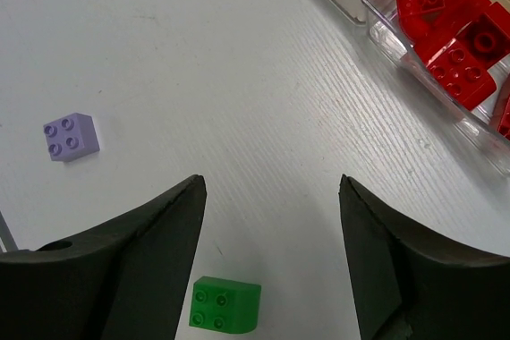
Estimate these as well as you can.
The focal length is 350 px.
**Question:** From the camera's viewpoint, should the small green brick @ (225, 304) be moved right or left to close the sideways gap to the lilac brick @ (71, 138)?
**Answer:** left

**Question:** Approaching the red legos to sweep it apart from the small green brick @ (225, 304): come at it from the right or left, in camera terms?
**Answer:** left

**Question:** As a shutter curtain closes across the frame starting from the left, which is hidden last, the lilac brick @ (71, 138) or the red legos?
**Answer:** the red legos

